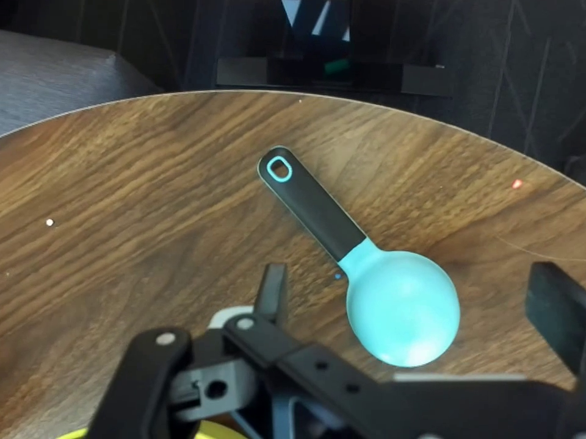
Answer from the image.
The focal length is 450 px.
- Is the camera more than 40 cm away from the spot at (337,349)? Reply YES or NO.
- NO
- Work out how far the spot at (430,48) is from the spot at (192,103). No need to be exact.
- 115 cm
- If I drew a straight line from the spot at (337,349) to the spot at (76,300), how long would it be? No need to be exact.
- 16 cm
